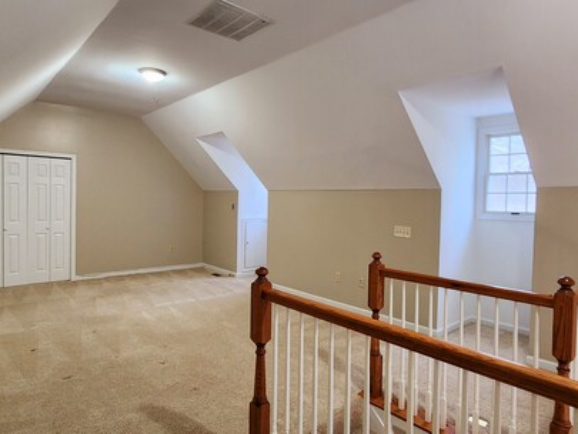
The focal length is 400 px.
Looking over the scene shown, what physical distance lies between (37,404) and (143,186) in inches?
180

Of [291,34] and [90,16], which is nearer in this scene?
[90,16]

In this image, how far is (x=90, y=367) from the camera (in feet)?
10.3

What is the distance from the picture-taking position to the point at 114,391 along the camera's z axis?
9.05 feet

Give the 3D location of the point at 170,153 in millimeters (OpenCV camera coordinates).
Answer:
(-2040, -1100, 7006)

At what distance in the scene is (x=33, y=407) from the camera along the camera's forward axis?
2.55 metres

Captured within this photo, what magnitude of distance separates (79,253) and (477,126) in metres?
5.77

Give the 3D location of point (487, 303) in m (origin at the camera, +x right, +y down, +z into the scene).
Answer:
(2.13, 0.92, 4.21)

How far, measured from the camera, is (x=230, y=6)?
2646mm

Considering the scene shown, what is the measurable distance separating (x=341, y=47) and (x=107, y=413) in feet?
9.85

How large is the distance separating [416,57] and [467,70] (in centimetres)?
37

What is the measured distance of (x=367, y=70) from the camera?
318cm

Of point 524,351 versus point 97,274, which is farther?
point 97,274

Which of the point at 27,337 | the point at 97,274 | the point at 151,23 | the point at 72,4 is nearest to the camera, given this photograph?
the point at 72,4

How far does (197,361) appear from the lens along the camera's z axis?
127 inches

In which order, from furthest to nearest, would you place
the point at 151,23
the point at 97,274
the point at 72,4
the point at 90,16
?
the point at 97,274 → the point at 151,23 → the point at 90,16 → the point at 72,4

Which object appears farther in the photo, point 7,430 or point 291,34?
point 291,34

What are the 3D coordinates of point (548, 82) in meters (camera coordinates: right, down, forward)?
(1.62, -0.84, 2.44)

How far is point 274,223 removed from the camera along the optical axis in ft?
19.1

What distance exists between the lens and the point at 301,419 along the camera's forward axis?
5.81 ft

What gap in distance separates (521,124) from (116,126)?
573 centimetres

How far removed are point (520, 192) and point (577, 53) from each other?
1902 millimetres

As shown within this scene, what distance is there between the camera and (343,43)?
120 inches
